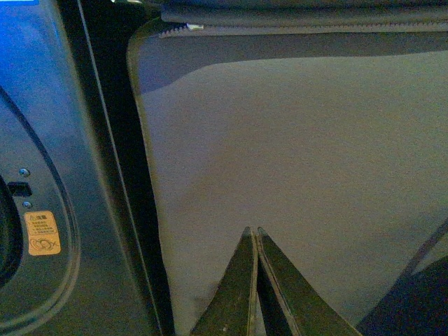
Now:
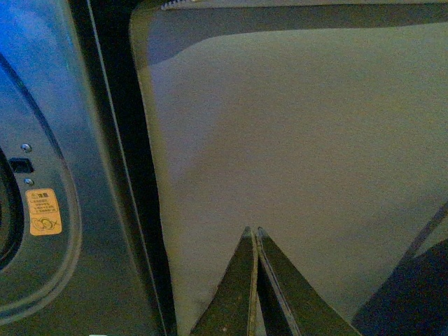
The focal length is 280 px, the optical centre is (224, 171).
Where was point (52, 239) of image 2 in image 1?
[51, 259]
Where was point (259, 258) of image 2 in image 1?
on the gripper
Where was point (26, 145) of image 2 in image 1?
[25, 170]
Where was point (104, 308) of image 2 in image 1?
[105, 323]
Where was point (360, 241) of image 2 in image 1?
[360, 259]
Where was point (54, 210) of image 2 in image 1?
[53, 231]
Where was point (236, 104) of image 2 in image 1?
[237, 129]
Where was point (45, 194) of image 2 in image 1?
[44, 217]
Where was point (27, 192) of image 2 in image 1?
[26, 214]
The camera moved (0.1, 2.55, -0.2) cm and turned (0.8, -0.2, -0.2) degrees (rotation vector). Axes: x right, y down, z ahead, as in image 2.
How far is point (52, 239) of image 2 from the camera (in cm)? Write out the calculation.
Match in image 1: (51, 259)
Lens distortion: small
With the camera's turn undone = (51, 259) rotated by (-0.8, 0.2, 0.2) degrees = (51, 263)
Parallax in y = 263 - 239 = 24 px
Pixels from centre = 263 - 171 = 92 px
Depth = (focal length * move down - pixels from centre * move ahead) / parallax = (280 * 2.55 - 92 * (-0.2)) / 24 = (714 - (-18.4)) / 24 = 732.4 / 24 = 30.5 cm
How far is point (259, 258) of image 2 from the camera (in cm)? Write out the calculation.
Match in image 1: it moves with the camera, so can't triangulate
Depth by eye ~ 8.6 cm
